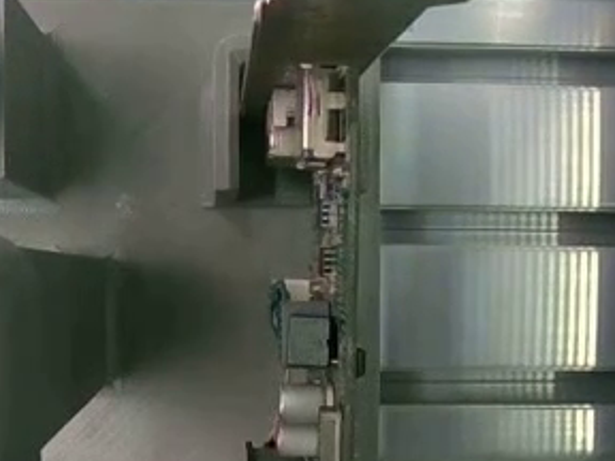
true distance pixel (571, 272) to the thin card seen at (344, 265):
4.1 inches
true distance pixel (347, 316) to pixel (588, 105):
4.5 inches
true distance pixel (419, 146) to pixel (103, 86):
3.1 inches
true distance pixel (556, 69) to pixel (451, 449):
3.9 inches
